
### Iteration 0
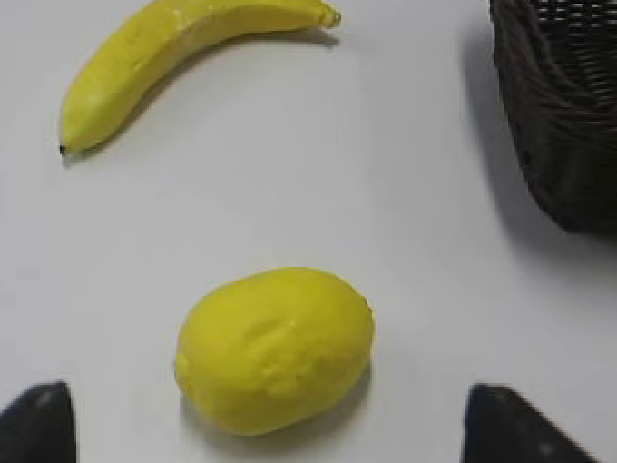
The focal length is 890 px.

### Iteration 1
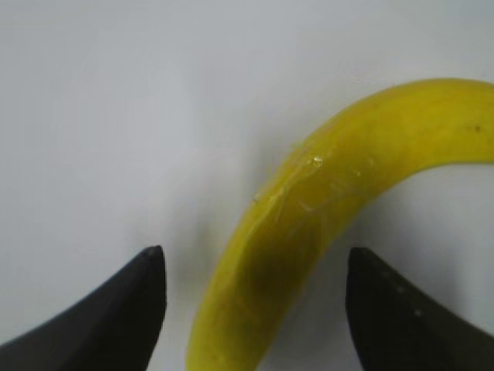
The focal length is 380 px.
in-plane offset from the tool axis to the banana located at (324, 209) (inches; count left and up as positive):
(-1.0, +0.4)
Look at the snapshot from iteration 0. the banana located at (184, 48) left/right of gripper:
left
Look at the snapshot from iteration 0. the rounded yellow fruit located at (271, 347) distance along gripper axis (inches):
7.7
